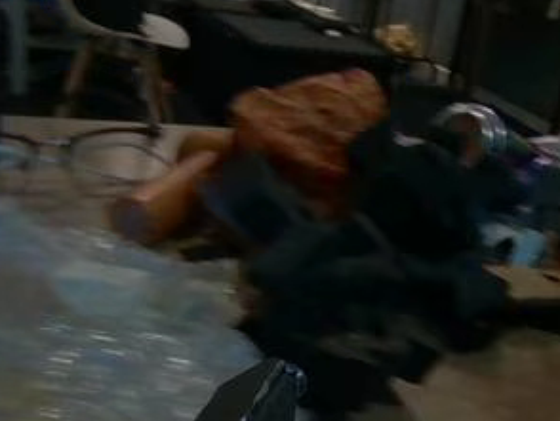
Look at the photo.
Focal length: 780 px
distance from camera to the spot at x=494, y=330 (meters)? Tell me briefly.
From the viewpoint of this photo, the spot at x=494, y=330 is 0.408 m away.
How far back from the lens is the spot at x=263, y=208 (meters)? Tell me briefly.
From the viewpoint of this photo, the spot at x=263, y=208 is 0.326 m away.
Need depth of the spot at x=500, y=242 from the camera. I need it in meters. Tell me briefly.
Along the camera's viewing axis, the spot at x=500, y=242 is 0.485 m out.
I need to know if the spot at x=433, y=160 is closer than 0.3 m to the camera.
No
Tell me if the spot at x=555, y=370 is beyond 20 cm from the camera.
Yes
